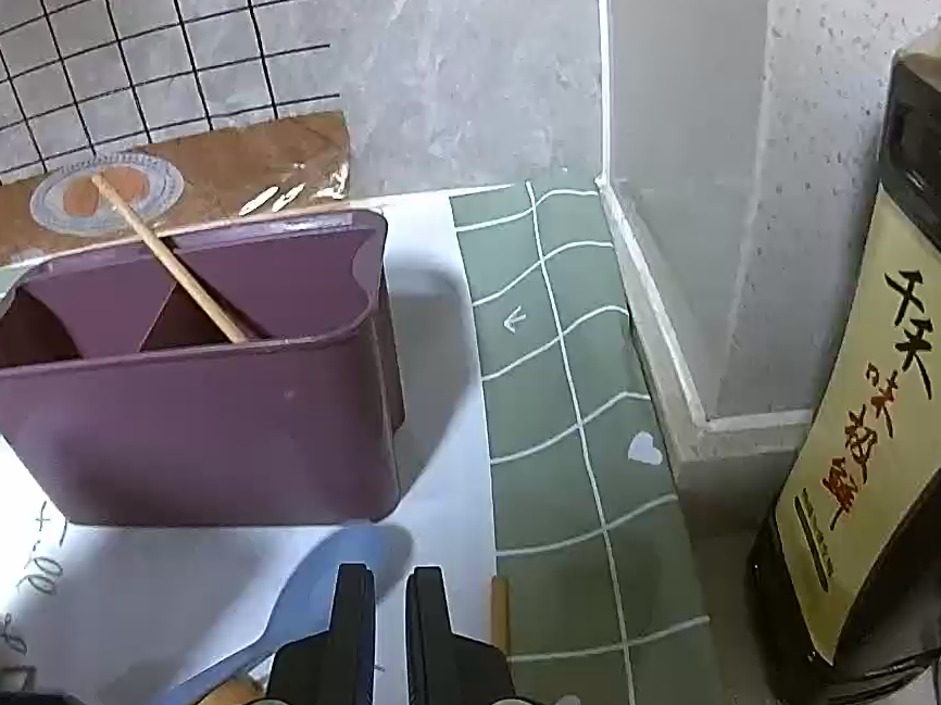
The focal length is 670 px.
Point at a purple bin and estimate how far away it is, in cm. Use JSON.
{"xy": [112, 387], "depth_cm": 24.1}
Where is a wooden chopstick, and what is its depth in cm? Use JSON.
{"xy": [190, 284], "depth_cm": 28.0}
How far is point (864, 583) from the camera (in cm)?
14.7
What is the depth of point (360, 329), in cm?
22.6
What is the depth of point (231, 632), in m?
0.262
